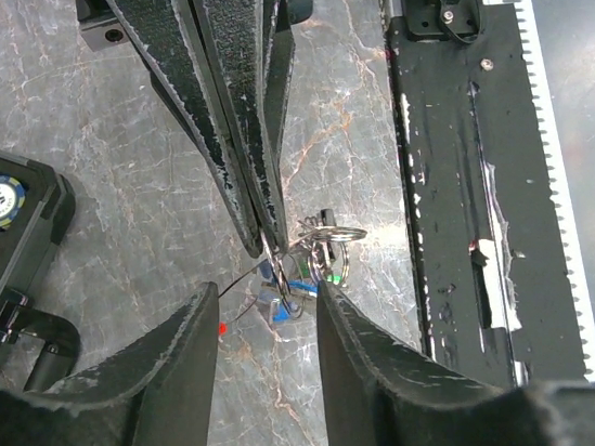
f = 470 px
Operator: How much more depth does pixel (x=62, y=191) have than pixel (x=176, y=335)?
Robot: 23.9 cm
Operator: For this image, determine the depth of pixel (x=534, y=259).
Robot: 37.9 cm
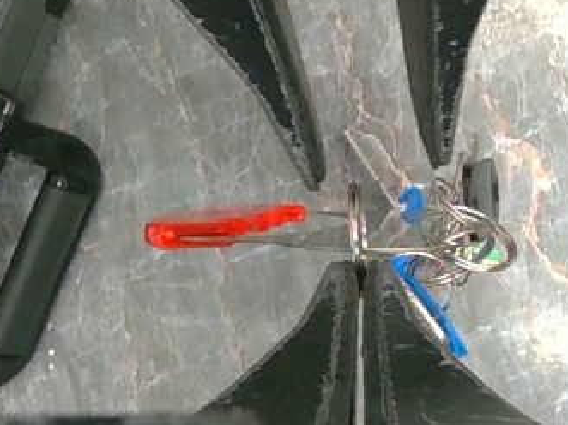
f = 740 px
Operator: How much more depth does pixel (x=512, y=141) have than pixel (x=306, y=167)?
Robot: 19.0 cm
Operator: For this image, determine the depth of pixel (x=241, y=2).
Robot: 11.4 cm
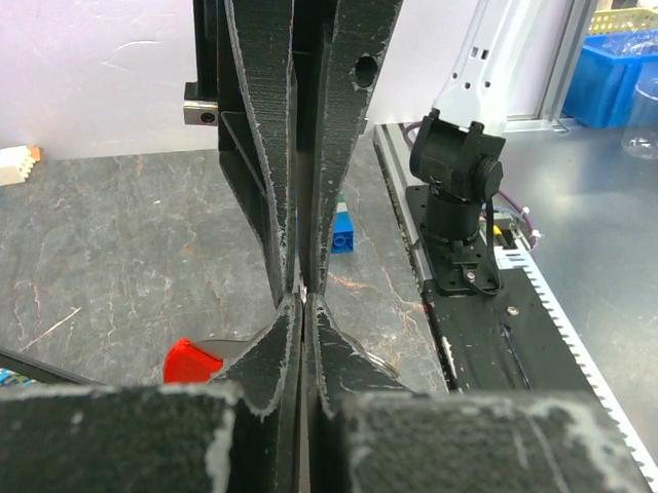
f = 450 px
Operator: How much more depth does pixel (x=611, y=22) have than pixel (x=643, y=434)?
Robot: 45.1 cm
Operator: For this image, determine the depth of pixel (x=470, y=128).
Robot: 42.4 cm
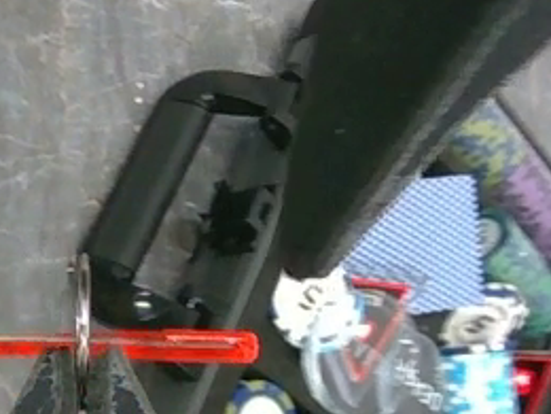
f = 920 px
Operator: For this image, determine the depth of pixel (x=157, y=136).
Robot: 41.3 cm
